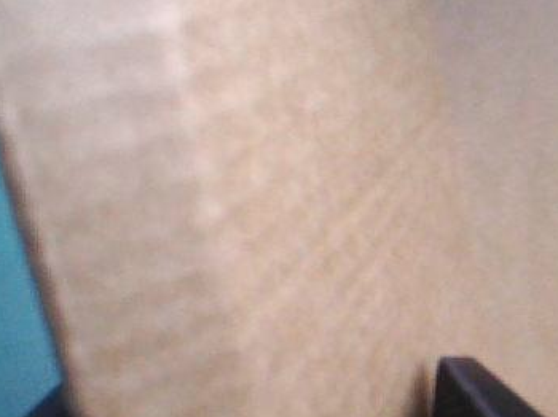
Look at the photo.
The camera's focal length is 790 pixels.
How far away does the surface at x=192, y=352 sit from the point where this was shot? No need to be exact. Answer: ~7 cm
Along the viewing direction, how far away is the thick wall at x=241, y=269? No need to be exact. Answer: ~7 cm
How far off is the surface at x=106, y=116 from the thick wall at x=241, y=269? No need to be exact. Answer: ~2 cm
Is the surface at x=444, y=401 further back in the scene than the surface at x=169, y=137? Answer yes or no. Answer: yes
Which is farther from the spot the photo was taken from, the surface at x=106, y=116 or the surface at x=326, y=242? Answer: the surface at x=326, y=242
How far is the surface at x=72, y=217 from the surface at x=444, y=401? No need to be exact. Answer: ~6 cm
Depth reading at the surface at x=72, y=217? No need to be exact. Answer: ~7 cm
